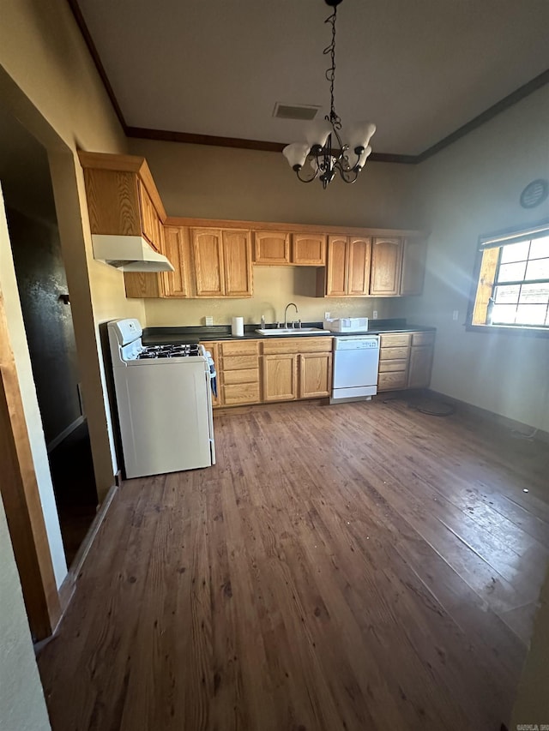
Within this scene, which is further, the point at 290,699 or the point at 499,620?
the point at 499,620

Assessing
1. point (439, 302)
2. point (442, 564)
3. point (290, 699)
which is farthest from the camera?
point (439, 302)

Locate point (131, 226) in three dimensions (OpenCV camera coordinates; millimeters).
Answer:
(-988, -961, 2047)

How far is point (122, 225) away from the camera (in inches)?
79.7

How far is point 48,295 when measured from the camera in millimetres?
3170

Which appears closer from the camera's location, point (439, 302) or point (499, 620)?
point (499, 620)

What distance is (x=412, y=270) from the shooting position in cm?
419

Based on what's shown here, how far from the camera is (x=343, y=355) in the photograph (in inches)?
149

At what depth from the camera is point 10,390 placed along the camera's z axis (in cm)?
103

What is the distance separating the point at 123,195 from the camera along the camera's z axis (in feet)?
6.56

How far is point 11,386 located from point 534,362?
3905 mm

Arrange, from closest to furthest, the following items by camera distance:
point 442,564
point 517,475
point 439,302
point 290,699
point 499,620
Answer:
point 290,699
point 499,620
point 442,564
point 517,475
point 439,302

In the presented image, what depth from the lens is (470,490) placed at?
2.11m

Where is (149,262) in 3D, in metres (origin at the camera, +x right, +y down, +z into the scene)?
(-1.00, -0.83, 2.38)

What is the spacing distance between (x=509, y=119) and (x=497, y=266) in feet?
4.55

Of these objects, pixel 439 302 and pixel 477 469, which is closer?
pixel 477 469

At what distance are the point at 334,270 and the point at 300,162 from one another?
6.08 ft

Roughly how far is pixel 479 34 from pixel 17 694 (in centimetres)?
412

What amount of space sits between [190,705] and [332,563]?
80 cm

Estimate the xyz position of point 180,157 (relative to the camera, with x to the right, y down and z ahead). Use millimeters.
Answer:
(-1133, -2515, 3570)

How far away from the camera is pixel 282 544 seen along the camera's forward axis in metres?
1.65

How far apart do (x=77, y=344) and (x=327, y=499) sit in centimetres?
196

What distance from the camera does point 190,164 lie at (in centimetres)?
361
